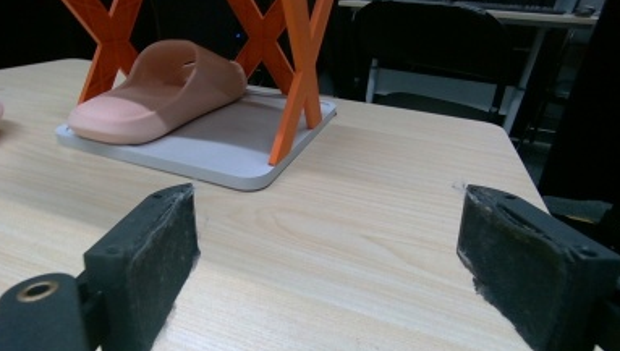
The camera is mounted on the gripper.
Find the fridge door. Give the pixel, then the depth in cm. I'd need a view that shows the fridge door, and this one doesn't.
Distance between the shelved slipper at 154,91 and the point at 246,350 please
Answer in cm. Best guess: 31.1 centimetres.
